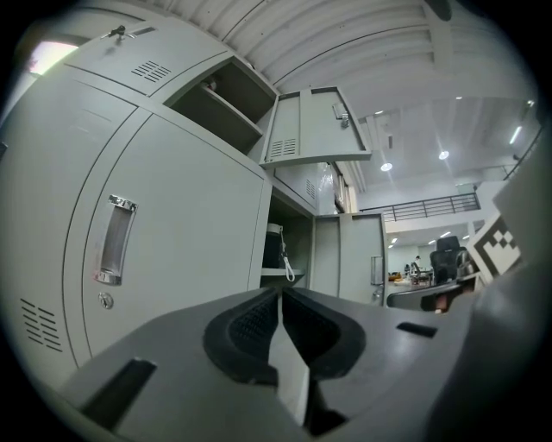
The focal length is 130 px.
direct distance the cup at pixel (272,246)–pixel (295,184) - 22 centimeters
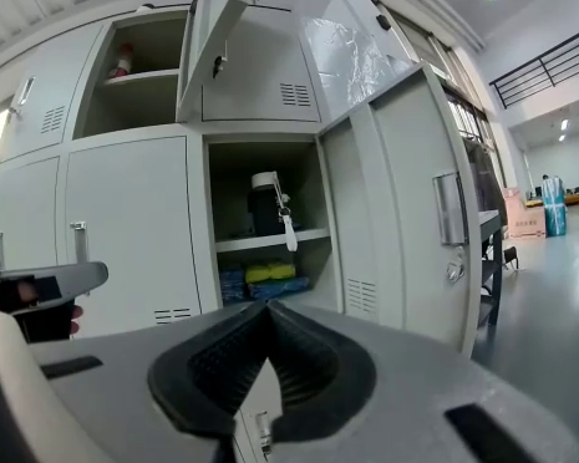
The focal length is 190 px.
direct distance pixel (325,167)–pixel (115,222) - 42 centimeters
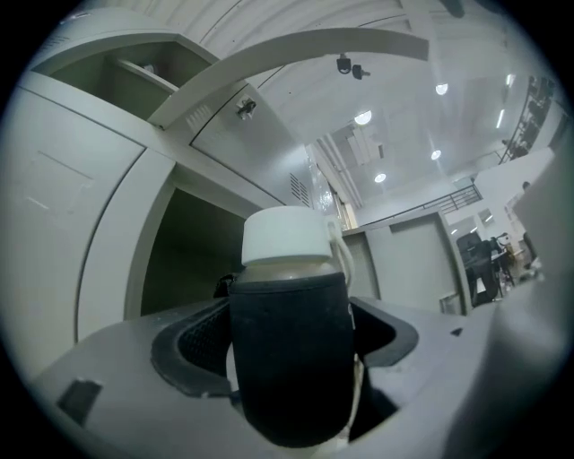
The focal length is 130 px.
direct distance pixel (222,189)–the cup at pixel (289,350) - 15 centimeters
